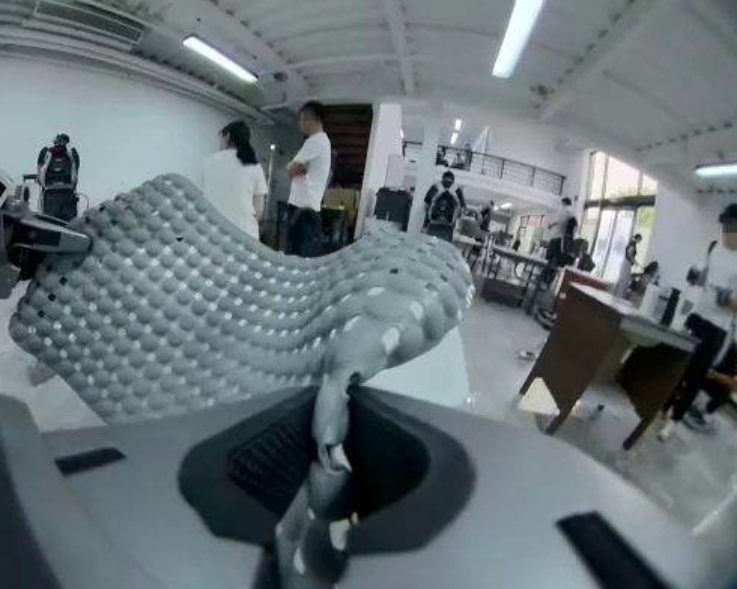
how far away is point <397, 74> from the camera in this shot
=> Somewhere near 2.244 metres.
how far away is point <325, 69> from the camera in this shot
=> Somewhere near 2.250 metres.
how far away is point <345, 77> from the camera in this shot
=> Somewhere near 2.431 metres.
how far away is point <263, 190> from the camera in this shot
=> Somewhere near 1.199 metres.
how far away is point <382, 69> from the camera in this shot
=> Somewhere near 2.182 metres.
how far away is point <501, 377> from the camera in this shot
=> Somewhere near 1.477 metres.
